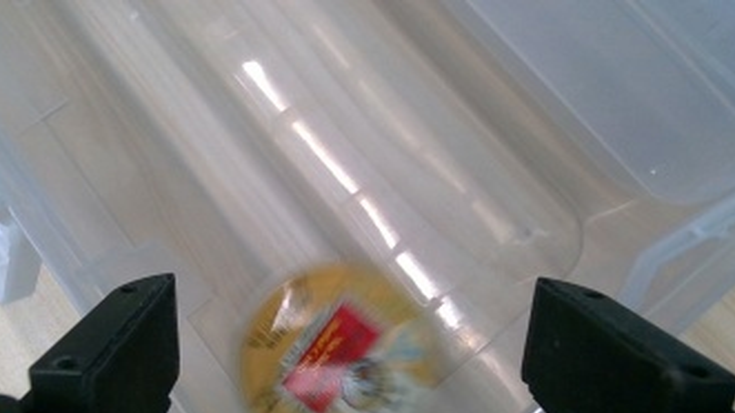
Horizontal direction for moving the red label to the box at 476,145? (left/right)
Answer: right
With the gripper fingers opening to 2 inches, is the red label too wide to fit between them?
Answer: no
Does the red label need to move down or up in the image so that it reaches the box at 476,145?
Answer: up
